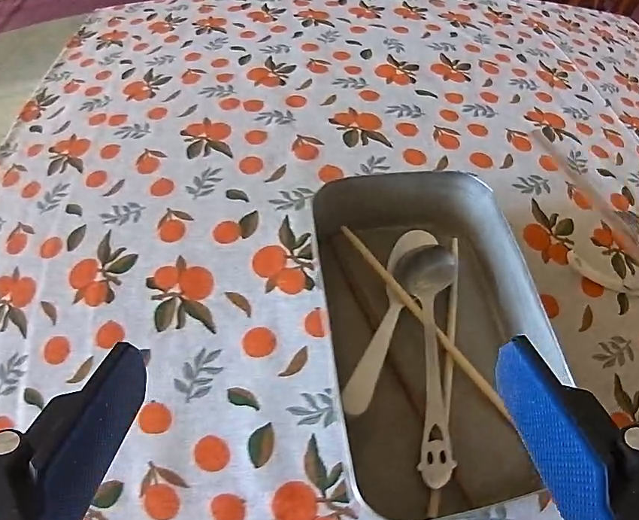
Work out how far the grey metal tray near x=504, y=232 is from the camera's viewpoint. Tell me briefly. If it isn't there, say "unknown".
Looks like 277 mm.

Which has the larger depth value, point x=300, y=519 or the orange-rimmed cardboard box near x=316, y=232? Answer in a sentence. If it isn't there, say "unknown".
unknown

